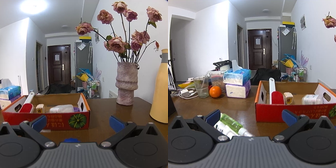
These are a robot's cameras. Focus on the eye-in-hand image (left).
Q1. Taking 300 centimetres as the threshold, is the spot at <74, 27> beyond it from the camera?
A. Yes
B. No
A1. A.

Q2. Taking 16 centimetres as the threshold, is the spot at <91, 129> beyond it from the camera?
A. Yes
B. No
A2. A.

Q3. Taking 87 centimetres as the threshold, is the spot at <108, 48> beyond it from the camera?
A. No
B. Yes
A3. A.

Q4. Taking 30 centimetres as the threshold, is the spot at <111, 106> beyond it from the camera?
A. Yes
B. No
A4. A.

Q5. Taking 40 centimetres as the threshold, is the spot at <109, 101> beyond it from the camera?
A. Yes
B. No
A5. A.

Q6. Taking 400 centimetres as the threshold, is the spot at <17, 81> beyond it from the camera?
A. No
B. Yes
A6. A.

